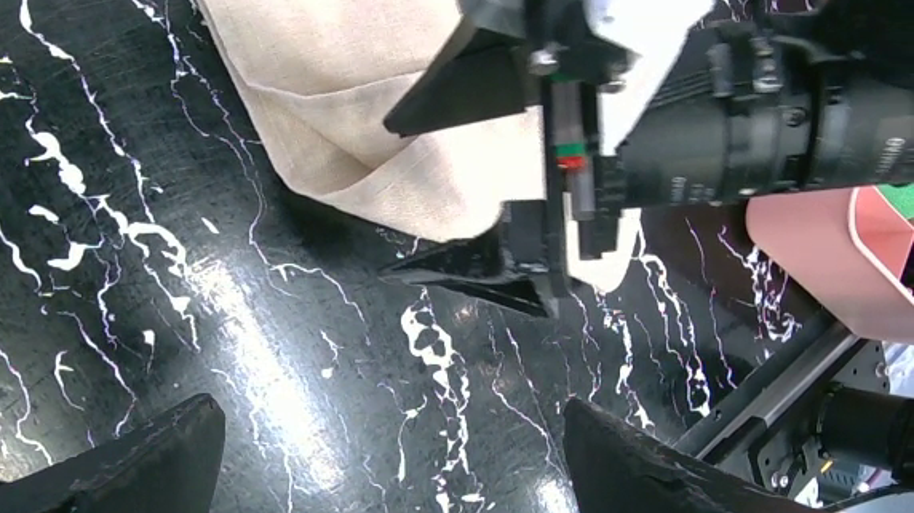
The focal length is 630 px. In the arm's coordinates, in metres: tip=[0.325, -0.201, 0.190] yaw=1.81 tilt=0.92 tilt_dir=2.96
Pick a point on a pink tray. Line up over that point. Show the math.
Pink tray: at (841, 242)
Going straight down, the gripper lands at: (228, 349)
Gap right in the image ≈ 0.391 m
Gap up in the image ≈ 0.067 m
Image right, in the arm's axes = (cos(yaw), sin(yaw)) = (cos(1.81), sin(1.81)) = (-0.237, 0.972)
Image up, in the arm's axes = (-sin(yaw), cos(yaw)) = (-0.972, -0.237)
Move = gap right × image right + gap up × image up = 0.391 × (-0.237, 0.972) + 0.067 × (-0.972, -0.237) = (-0.158, 0.364) m
Goal = tip + move = (0.325, -0.201) + (-0.158, 0.364) = (0.167, 0.163) m
Length of the move = √((-0.158)² + 0.364²) = 0.397 m
Lined up before the move (within 0.02 m)? 0.397 ≥ 0.02, so no
